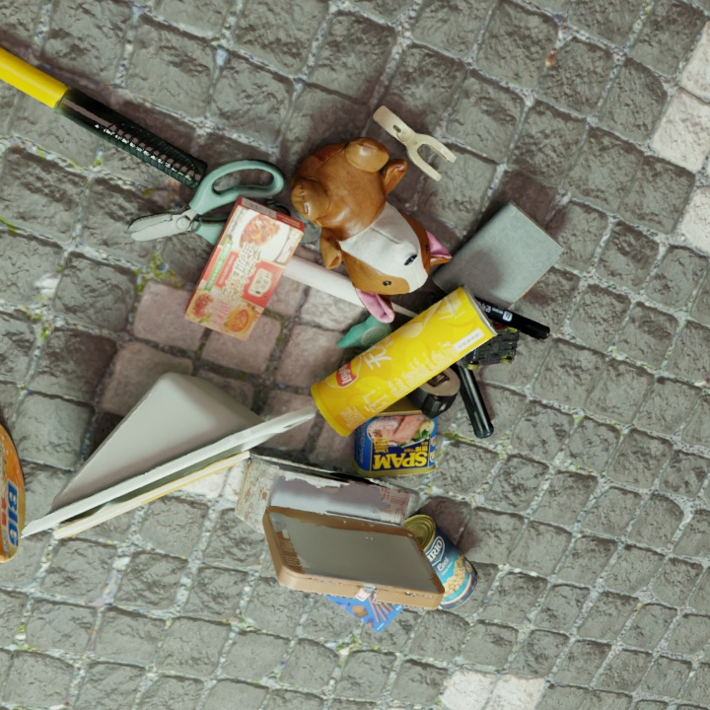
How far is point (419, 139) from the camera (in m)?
0.978
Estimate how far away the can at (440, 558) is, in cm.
117.9
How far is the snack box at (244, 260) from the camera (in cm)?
96.9
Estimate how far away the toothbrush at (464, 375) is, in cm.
110.4
